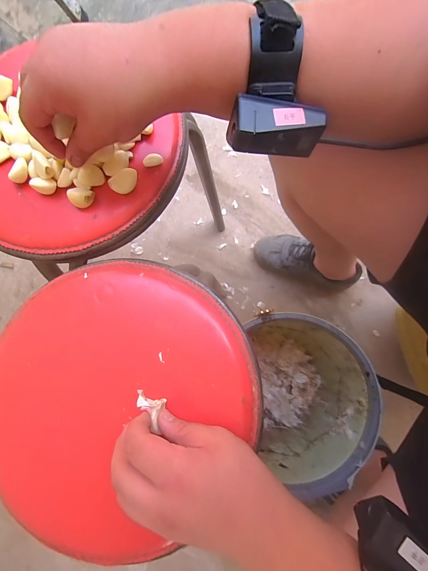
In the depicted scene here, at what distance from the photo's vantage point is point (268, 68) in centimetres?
20.7

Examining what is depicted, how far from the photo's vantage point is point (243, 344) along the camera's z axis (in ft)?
0.913

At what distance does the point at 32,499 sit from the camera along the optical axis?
256mm

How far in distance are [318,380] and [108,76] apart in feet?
1.947

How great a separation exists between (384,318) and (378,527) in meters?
0.603

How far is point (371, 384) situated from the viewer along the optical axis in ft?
1.356

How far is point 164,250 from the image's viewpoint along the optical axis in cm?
75.6

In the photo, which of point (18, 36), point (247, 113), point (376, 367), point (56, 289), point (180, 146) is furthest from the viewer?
point (18, 36)

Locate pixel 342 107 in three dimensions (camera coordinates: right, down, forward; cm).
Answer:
(10.0, -13.7, 22.5)

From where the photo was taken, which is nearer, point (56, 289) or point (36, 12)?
point (56, 289)

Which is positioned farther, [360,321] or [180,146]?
[360,321]

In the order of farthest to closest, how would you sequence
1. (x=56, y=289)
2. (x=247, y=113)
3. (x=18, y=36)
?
(x=18, y=36), (x=56, y=289), (x=247, y=113)

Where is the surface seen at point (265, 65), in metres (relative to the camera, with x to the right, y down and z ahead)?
(0.036, -0.155, 0.206)

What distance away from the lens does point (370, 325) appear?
27.32 inches

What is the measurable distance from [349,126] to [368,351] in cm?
58.2

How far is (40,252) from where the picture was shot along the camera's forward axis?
306 mm

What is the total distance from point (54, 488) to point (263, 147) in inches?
14.29

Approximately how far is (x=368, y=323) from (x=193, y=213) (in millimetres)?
538

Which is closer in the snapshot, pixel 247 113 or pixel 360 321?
pixel 247 113

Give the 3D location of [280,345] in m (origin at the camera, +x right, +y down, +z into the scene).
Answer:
(0.147, 0.135, 0.611)

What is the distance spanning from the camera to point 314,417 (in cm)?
56.0

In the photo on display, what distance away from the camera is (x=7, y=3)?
1066 millimetres
